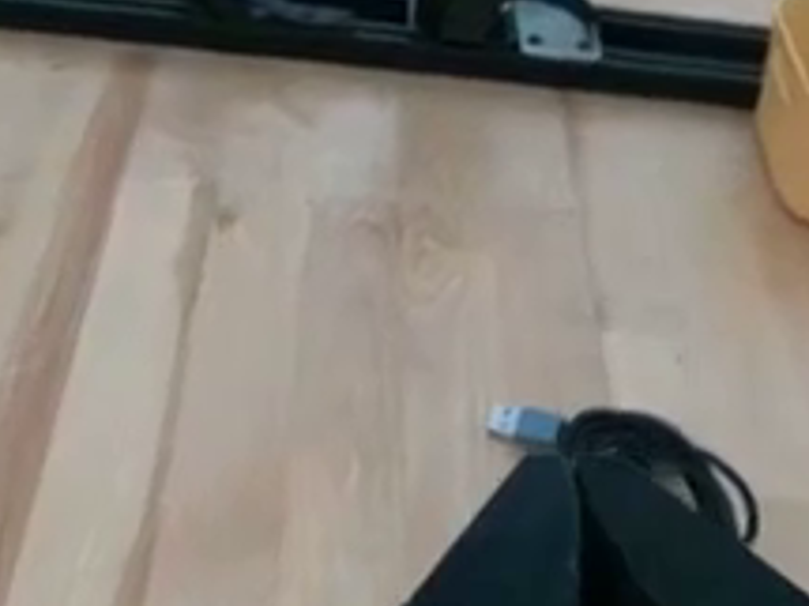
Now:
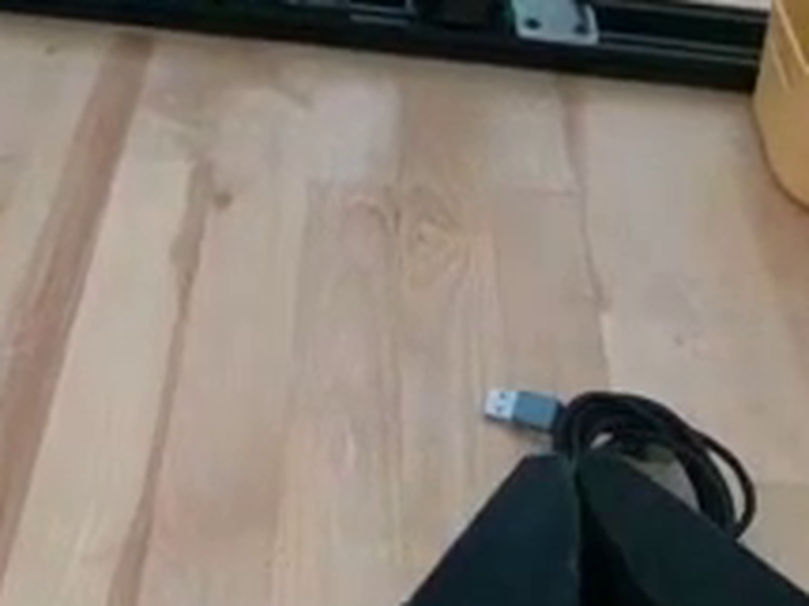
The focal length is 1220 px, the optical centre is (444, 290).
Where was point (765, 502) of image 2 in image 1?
[768, 518]
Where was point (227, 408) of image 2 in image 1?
[230, 425]
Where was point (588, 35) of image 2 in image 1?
[592, 52]
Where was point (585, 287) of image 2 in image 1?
[587, 304]
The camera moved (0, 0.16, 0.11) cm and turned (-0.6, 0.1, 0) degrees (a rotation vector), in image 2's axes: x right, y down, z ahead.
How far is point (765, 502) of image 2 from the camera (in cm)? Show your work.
In image 1: (768, 518)
Lens distortion: small
Without the rotation = (768, 518) rotated by (0.6, -0.1, 0) degrees = (765, 505)
Parallax in y = 505 - 502 = 3 px, too small to triangulate
Estimated depth ≈ 49.4 cm
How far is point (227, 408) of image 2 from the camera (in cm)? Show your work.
In image 1: (230, 425)
Lens distortion: small
Without the rotation = (230, 425) rotated by (0.6, -0.1, 0) degrees = (228, 412)
Parallax in y = 412 - 408 = 4 px, too small to triangulate
Estimated depth ≈ 49.1 cm
